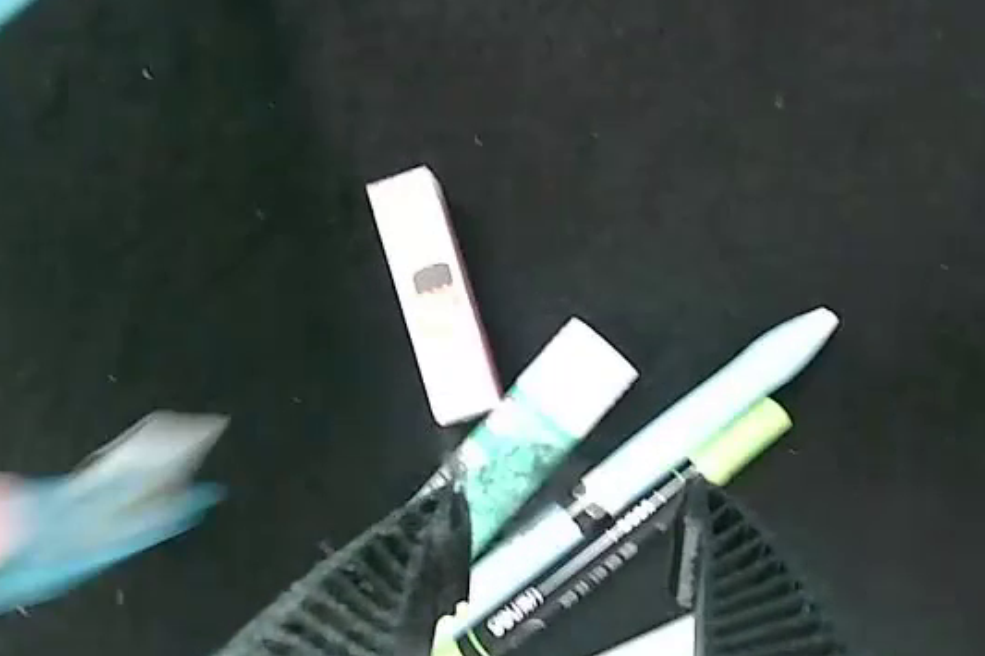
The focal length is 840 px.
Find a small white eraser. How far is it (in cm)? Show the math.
Pixel: (424, 259)
Endpoints: (399, 174), (471, 419)
Size in the image = √((471 - 399)² + (419 - 174)²) = 255 px
Actual size ≈ 6.3 cm
Distance = focal length · actual size / size in the image = 840 · 6.3 / 255 = 20.8 cm
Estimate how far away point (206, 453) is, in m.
0.225
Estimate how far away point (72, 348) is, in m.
0.226
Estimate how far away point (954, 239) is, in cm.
21.8
